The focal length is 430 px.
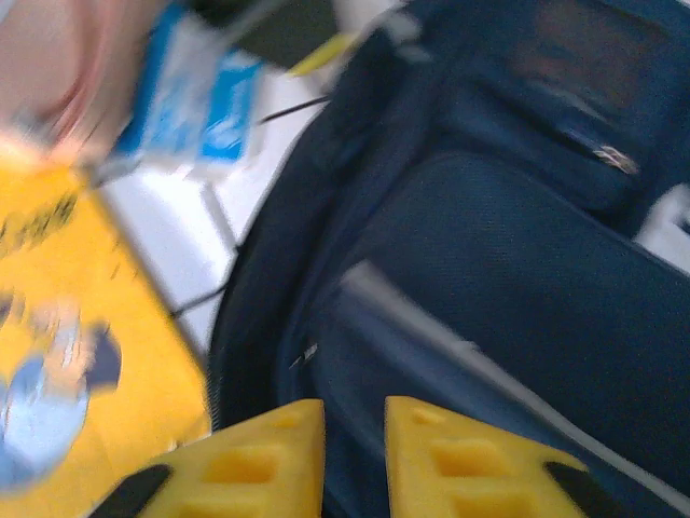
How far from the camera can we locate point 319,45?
192 mm

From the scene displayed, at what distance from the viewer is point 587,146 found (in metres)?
0.234

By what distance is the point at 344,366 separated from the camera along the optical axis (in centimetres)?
24.0

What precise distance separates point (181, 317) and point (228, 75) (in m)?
0.171

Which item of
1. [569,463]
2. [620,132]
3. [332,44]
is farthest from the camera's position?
[620,132]

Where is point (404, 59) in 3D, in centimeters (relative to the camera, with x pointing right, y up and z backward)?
(3.7, 12.4, -25.9)

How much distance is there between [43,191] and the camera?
24.6 centimetres

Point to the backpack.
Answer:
(474, 237)

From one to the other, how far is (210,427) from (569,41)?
11.86 inches

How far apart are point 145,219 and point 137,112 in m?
0.077

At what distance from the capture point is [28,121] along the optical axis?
0.798 feet

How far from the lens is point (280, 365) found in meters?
0.241

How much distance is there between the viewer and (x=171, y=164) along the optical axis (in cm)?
27.2

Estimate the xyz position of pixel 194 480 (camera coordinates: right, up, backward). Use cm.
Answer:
(-2.1, -3.1, -6.0)

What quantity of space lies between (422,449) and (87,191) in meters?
0.257

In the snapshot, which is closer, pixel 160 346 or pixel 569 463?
pixel 569 463

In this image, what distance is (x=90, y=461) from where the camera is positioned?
0.203 m

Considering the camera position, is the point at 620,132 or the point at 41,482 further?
the point at 620,132
